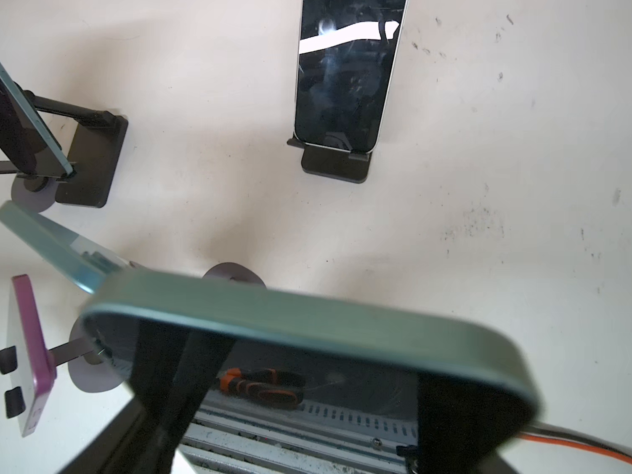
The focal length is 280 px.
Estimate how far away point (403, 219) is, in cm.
27.9
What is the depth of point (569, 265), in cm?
24.3
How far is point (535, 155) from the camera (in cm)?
27.2
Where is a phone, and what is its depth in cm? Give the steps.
Location: (355, 1)
Edges: (299, 54), (393, 61)
Size in pixels = sqrt((393 - 299)^2 + (61 - 54)^2) = 94 px
True size ≈ 7.1 cm
Distance from the camera = focal length * true size / size in pixels = 280 * 7.1 / 94 = 21.1 cm
